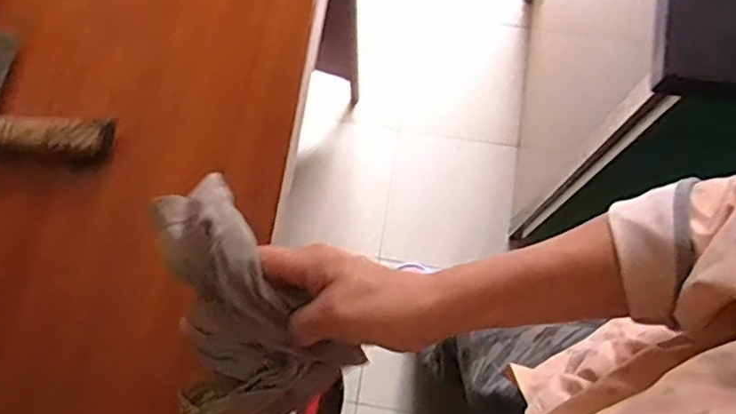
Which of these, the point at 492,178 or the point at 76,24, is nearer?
the point at 76,24

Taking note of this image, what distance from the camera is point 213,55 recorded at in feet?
1.94

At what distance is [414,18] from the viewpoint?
1.77 metres

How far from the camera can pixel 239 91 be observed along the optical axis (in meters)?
0.58

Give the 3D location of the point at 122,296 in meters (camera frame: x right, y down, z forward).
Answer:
(-0.215, 0.078, 0.536)

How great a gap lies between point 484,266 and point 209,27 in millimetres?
388

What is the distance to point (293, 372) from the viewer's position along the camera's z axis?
372 mm

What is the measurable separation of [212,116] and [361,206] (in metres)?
0.82

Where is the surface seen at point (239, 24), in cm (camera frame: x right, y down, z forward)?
(-12.3, -17.4, 59.6)

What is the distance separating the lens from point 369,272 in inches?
13.48

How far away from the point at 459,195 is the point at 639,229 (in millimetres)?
1051

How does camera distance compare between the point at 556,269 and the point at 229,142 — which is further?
the point at 229,142

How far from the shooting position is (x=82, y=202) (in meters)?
0.56

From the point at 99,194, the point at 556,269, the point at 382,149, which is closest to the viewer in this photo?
the point at 556,269

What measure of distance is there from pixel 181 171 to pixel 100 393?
20.4cm

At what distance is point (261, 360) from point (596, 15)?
125.6cm

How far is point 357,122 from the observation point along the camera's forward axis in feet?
4.52

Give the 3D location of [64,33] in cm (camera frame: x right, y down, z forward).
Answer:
(-29.4, -16.8, 59.7)

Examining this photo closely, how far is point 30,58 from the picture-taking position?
0.58 metres

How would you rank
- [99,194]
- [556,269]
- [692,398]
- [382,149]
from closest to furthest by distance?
1. [692,398]
2. [556,269]
3. [99,194]
4. [382,149]

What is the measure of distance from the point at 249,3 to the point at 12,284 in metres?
0.34

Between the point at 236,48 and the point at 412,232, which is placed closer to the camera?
the point at 236,48

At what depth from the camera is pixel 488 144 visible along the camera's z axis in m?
1.41
